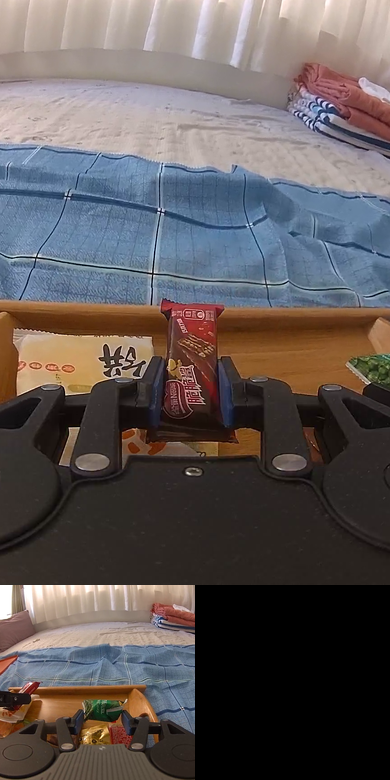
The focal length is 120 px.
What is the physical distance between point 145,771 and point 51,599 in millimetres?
1657

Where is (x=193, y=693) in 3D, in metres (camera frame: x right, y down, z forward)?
(0.224, 0.027, 0.216)

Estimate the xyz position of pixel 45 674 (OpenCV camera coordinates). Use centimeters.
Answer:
(-17.0, -2.5, 36.3)

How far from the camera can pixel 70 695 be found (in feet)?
0.870

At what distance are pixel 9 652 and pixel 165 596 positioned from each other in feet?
5.666

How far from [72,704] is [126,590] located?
130.7cm

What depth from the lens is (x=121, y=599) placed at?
106.1 cm

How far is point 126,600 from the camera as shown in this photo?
1.046 metres

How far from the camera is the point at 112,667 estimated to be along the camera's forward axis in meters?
0.331

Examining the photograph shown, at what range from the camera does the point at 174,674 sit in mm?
277

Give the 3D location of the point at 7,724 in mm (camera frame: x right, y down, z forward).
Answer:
(-188, 87, 185)

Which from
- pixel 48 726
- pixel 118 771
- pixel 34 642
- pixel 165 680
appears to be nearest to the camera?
pixel 118 771

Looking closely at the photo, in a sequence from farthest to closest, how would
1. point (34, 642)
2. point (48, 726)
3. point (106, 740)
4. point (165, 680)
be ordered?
point (34, 642), point (165, 680), point (106, 740), point (48, 726)

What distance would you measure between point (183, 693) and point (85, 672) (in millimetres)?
265

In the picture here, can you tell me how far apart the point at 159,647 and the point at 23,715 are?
1.850 feet

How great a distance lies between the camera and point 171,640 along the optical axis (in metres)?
0.591

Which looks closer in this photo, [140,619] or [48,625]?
[140,619]

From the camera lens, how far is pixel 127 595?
1006 millimetres

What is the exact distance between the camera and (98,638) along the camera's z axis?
68.3 cm

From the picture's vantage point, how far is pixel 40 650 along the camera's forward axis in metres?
0.607

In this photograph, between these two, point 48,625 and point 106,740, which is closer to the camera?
point 106,740

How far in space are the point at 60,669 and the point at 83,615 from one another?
114.8 cm

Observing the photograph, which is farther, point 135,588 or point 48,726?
point 135,588
